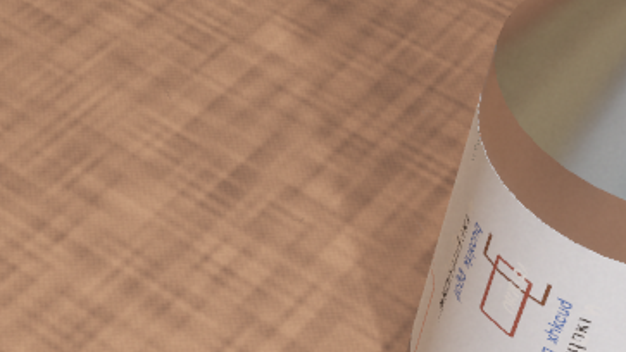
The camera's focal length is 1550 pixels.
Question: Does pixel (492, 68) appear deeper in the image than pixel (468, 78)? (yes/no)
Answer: no

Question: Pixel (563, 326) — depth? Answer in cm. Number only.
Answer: 30.4

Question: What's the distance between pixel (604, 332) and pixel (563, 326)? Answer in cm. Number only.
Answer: 0.8

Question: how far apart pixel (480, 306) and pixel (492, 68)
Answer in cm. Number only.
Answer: 5.0

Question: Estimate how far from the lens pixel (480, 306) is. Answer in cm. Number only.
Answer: 31.8

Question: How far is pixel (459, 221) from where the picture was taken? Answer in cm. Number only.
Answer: 32.0

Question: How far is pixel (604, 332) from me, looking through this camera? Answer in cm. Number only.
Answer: 30.1

